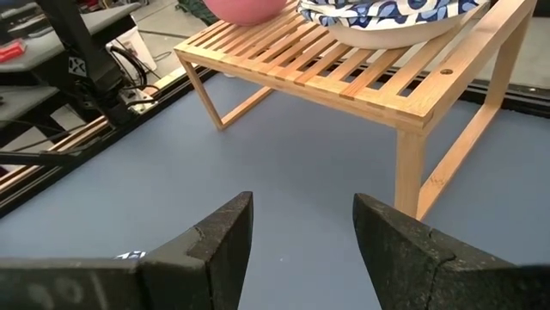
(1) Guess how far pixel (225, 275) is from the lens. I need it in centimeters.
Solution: 7.1 cm
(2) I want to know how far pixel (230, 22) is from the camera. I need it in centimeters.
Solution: 42.1 cm
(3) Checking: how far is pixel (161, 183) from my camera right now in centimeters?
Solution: 49.0 cm
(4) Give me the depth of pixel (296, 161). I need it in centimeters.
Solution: 44.1 cm
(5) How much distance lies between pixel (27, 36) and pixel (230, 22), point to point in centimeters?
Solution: 129.1 cm
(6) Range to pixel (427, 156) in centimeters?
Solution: 38.1 cm
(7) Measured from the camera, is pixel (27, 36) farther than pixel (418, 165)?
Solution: yes
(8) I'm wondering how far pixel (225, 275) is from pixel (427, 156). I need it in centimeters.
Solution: 37.9 cm
